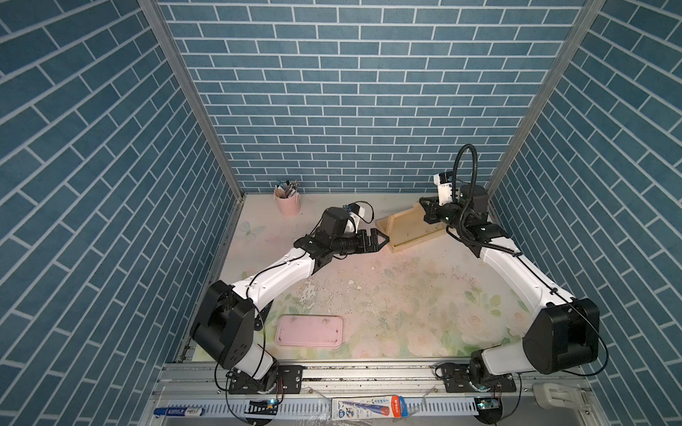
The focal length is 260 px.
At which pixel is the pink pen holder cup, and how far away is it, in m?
(290, 206), 1.113 m
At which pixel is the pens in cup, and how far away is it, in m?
(282, 190), 1.102 m
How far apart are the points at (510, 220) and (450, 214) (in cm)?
58.1
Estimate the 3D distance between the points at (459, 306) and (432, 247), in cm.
24.6
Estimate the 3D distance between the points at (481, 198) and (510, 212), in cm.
62.6
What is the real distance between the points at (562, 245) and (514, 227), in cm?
25.6
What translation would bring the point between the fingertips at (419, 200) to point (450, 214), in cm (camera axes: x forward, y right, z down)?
-12.5, 5.1, 4.7
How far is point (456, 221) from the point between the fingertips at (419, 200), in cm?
17.0
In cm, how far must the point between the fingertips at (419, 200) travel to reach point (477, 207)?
22.6
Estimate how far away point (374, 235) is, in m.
0.712
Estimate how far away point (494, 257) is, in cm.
55.7
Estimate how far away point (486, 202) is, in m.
0.620
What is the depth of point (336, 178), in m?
1.205
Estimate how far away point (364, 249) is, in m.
0.710
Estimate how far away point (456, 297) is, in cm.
92.0
